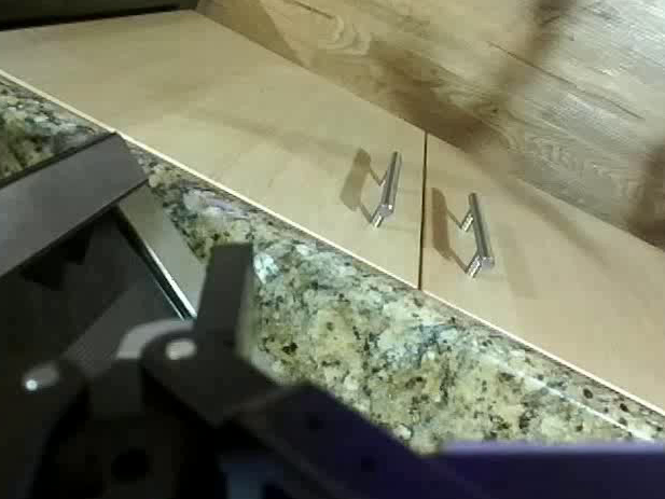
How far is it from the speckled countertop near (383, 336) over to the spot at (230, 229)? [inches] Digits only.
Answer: 4.4
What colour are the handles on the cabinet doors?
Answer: Silver
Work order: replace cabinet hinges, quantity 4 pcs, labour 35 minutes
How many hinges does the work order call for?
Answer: 4 pcs
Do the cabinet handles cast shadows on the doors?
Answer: Yes, shadows from the handles fall on the doors.
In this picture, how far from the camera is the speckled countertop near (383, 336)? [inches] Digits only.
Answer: 19.0
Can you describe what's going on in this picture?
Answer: It's a tilted view of a kitchen-like area, with a stone counter running diagonally past pale cabinet doors fitted with bar handles. A wood-grain surface shows at the upper right. Dark gripper parts fill the lower left, near a dark object with a metallic edge.
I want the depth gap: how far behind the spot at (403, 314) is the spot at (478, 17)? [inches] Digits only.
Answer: 30.2
